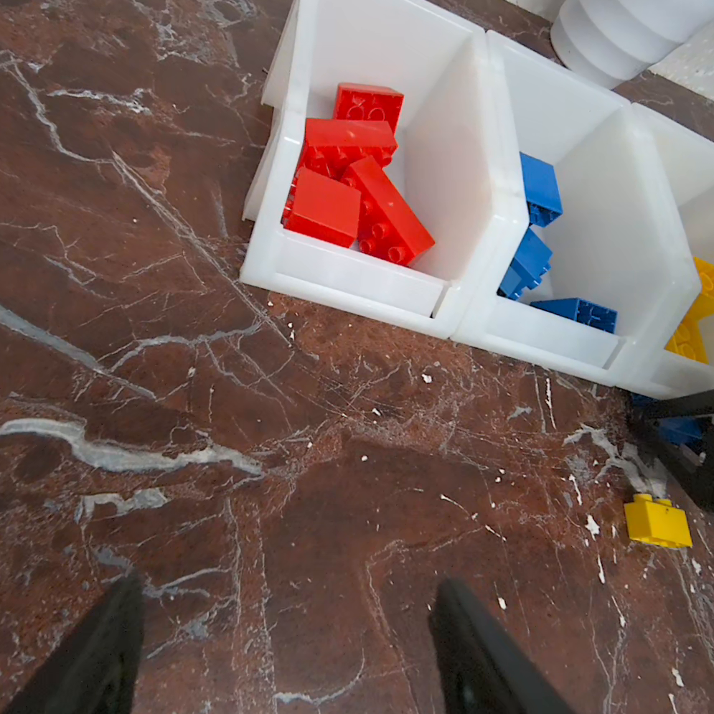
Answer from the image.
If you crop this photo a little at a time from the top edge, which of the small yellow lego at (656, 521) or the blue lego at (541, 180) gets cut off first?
The blue lego
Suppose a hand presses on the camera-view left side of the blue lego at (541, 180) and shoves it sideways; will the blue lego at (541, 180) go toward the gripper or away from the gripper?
Away from the gripper
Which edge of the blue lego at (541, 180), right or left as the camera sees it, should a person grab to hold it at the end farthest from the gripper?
Right
